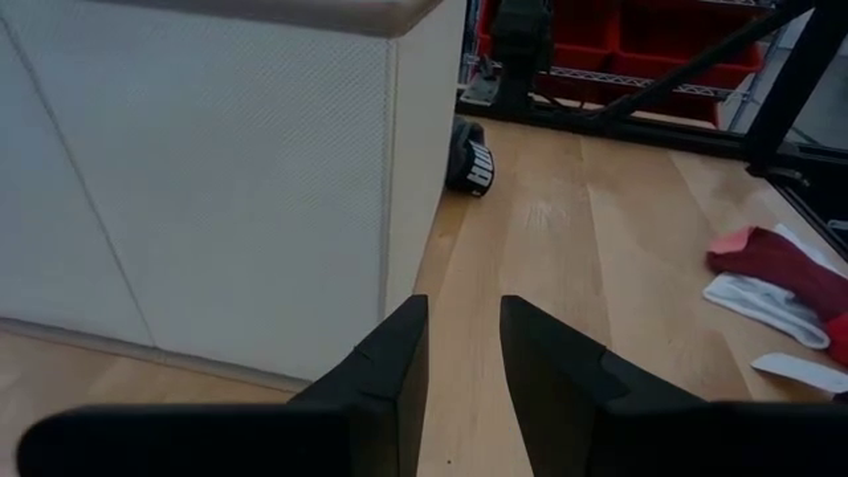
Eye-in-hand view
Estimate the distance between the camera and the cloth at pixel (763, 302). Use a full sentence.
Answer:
The cloth at pixel (763, 302) has a depth from the camera of 336 millimetres.
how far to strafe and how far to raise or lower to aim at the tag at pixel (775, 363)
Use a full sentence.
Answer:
To point right at the tag at pixel (775, 363), I need to shift 228 millimetres right and 122 millimetres down.
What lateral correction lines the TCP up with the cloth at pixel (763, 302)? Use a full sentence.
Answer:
Laterally, the cloth at pixel (763, 302) lies away from the gripper tips by 256 millimetres right.
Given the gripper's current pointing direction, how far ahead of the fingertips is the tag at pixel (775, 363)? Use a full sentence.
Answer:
The approach-axis offset between the TCP and the tag at pixel (775, 363) is 150 millimetres.
